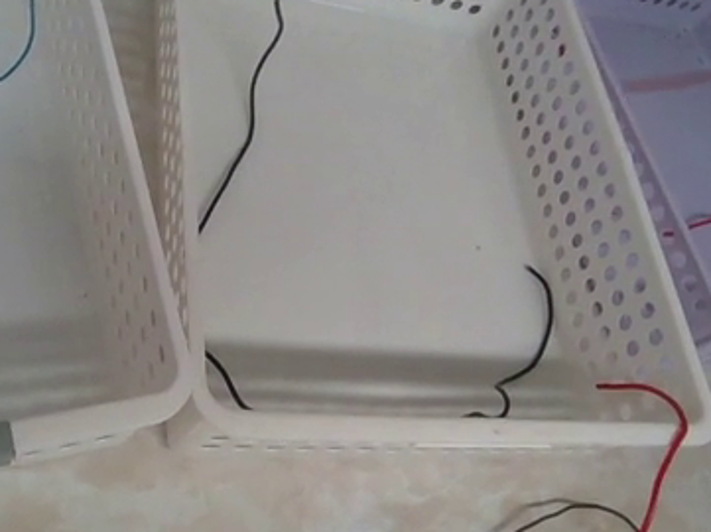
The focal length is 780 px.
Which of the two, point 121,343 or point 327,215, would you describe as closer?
point 121,343

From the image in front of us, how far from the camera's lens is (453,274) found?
0.459 meters

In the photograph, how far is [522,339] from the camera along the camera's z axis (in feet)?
1.503

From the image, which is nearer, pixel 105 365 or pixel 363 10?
pixel 105 365

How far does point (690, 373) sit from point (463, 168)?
18.7cm

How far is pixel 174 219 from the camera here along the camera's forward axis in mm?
322

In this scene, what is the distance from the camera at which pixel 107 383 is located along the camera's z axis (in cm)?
33.6

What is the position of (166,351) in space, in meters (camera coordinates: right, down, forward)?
(-0.069, 0.031, 0.279)

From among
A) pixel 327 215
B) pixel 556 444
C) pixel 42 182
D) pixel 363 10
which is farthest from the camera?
pixel 363 10

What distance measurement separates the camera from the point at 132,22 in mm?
450

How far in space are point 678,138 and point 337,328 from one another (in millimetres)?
363

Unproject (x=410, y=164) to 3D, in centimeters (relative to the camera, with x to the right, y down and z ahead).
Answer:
(3.3, -6.2, 48.6)

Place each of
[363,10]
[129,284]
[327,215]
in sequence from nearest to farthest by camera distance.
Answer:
[129,284] < [327,215] < [363,10]

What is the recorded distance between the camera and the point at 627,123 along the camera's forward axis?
472 millimetres

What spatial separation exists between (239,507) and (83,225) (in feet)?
0.501

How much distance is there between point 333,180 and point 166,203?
0.127 m

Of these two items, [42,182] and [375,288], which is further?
[375,288]

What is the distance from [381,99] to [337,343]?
17.9 centimetres

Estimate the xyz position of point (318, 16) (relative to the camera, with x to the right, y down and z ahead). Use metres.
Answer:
(-0.025, -0.163, 0.514)

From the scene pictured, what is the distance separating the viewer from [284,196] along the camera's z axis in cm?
43.3

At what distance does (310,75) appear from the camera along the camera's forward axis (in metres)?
0.485

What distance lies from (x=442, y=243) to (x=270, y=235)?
0.108 metres

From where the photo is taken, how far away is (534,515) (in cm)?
40.7
